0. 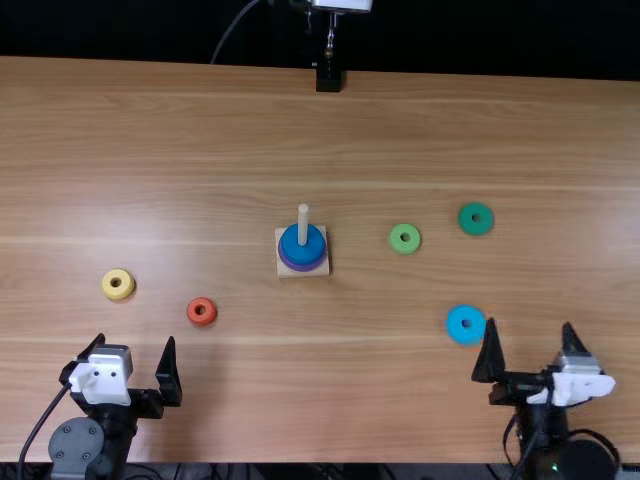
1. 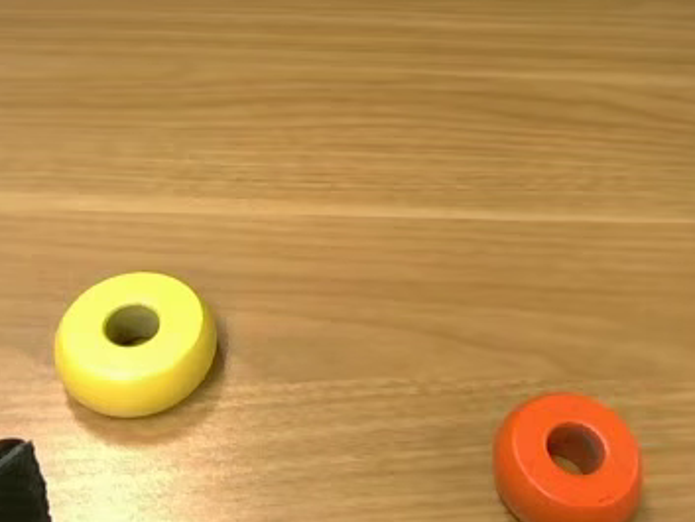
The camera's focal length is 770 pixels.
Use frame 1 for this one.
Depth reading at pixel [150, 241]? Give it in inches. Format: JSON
{"value_in": 11.6}
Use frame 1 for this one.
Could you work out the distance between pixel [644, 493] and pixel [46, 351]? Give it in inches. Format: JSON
{"value_in": 7.6}
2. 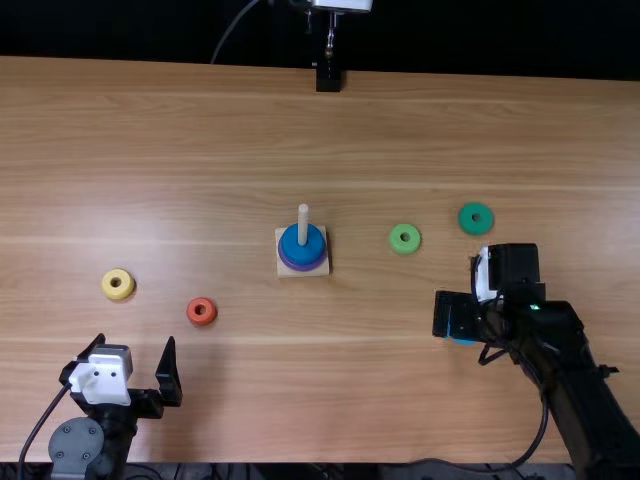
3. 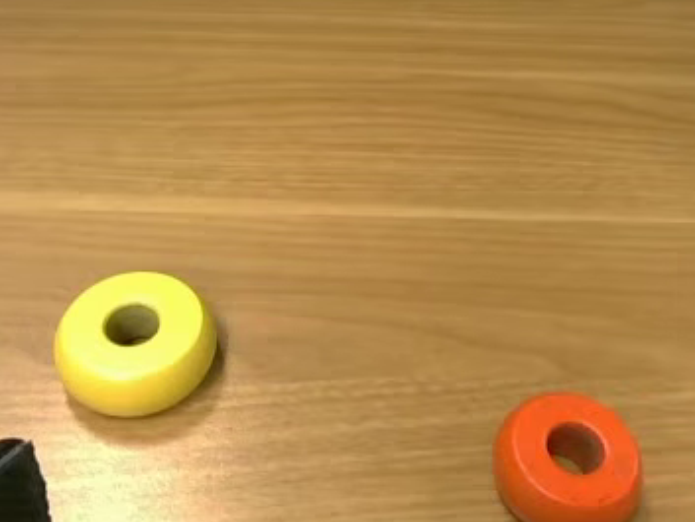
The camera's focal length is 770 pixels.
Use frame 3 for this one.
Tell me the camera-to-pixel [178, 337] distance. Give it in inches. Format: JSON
{"value_in": 9.4}
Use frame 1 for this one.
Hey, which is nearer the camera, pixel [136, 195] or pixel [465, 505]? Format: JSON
{"value": "pixel [465, 505]"}
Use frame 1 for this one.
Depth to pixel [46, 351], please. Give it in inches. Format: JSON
{"value_in": 10.1}
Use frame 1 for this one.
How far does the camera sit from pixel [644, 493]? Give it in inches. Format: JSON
{"value_in": 9.1}
